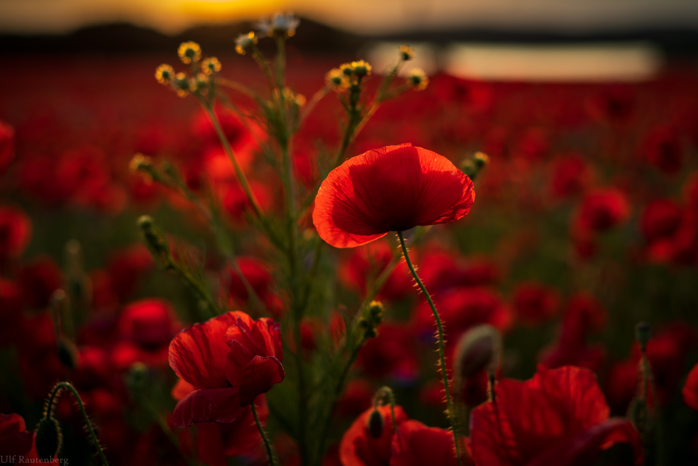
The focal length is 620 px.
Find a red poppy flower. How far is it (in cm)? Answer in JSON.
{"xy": [389, 194], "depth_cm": 25.7}
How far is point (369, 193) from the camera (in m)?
0.257
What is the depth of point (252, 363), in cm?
24.3
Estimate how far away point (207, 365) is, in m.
0.262
